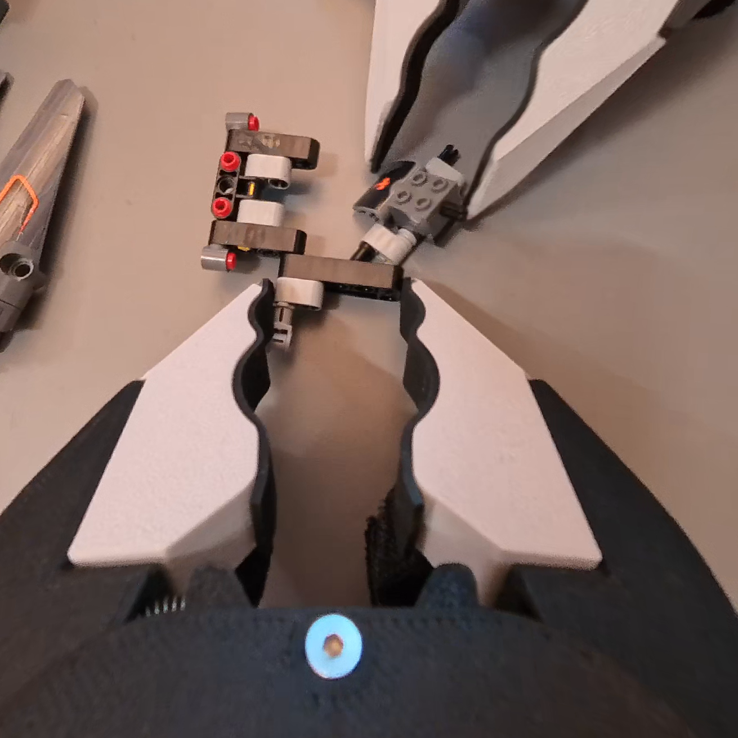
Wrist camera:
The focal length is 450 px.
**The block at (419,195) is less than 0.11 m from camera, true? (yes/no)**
No.

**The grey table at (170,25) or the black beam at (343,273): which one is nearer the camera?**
black beam

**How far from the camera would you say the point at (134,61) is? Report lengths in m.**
0.160

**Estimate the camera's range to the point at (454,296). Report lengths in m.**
0.154

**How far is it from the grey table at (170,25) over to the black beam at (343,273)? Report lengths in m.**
0.130

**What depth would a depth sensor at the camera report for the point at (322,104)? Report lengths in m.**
0.161

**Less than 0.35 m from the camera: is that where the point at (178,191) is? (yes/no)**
Yes.

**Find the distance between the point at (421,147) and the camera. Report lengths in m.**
0.161

